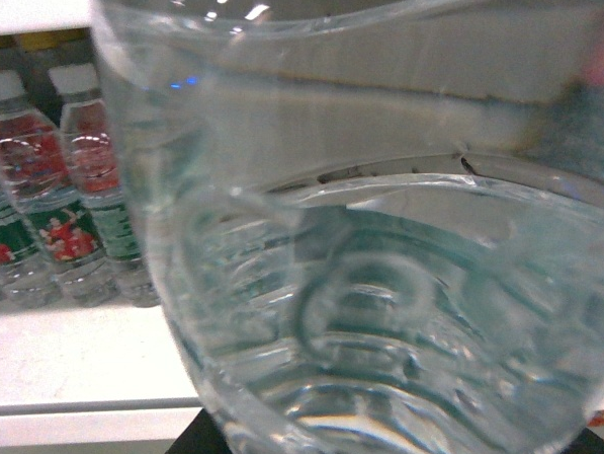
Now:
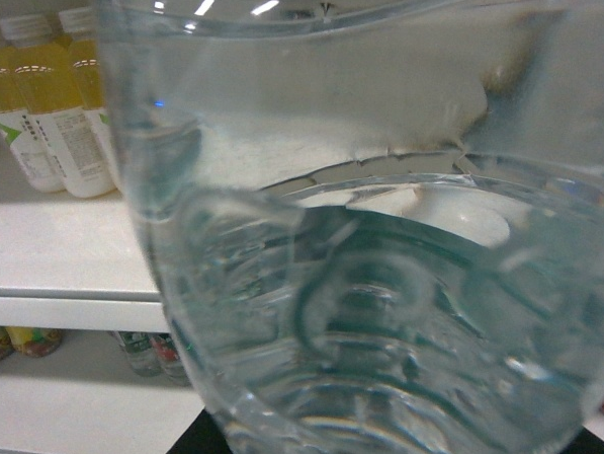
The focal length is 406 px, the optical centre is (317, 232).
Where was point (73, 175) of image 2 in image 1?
out of view
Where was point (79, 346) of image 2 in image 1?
out of view
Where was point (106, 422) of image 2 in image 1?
out of view
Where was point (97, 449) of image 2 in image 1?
out of view
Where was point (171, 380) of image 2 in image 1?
[18, 300]
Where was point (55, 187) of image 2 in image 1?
out of view
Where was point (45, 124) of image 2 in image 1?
out of view
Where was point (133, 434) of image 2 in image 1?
out of view
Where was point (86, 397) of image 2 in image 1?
out of view
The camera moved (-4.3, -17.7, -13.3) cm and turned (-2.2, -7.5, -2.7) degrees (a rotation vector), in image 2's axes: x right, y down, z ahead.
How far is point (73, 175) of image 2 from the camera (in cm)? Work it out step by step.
Match in image 1: out of view, so can't triangulate
Estimated depth: about 43.7 cm
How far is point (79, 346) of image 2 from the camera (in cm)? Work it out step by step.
Match in image 1: out of view, so can't triangulate
Estimated depth: about 67.8 cm
